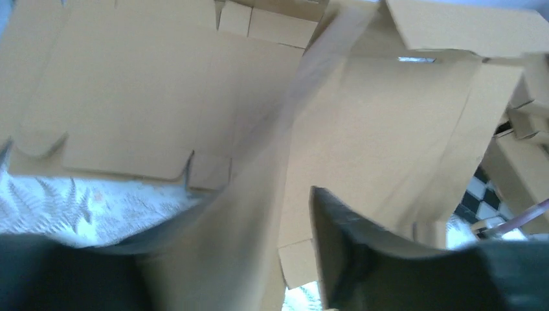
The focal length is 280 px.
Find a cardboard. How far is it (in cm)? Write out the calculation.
Position in the image: (531, 126)
Opposite edges: (524, 141), (531, 114)
Apparent span = sqrt((531 - 524)**2 + (141 - 114)**2) = 28 px
Actual span ~ 4.8 cm
Depth = focal length * actual span / apparent span = 280 * 4.8 / 28 = 48.0 cm
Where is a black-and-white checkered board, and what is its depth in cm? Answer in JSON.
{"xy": [481, 205], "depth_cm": 50.3}
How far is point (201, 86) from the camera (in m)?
0.473
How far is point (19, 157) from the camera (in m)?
0.372
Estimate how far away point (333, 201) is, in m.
0.118
